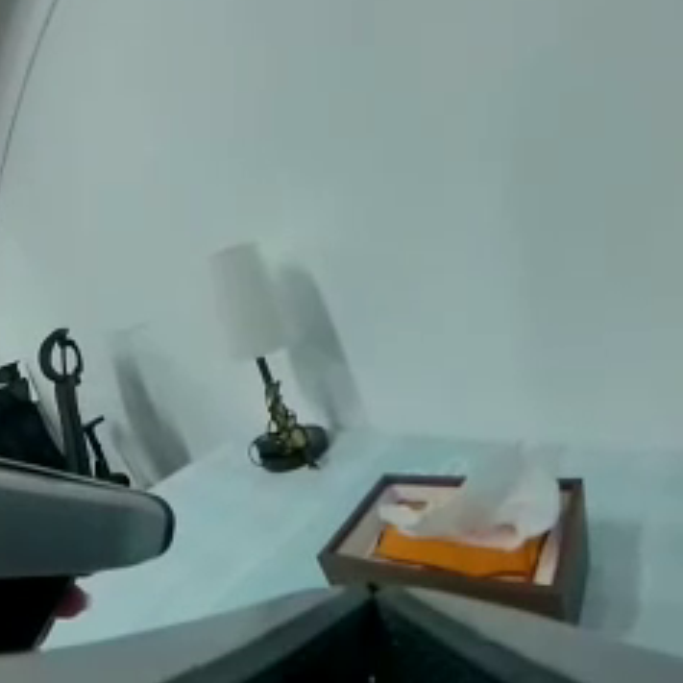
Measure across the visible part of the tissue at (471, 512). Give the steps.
True span ≈ 12.7 cm
Edges: (408, 535), (557, 481)
Span in pixels = √((557 − 408)² + (535 − 481)²) = 158 px
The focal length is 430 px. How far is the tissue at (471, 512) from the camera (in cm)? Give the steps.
Depth = focal length × true span / span in pixels = 430 × 12.7 / 158 = 34.6 cm
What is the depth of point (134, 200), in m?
1.01
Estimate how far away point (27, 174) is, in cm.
153.2
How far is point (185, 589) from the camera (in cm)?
49.4
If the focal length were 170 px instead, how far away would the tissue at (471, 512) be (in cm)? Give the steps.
Depth = focal length × true span / span in pixels = 170 × 12.7 / 158 = 13.7 cm
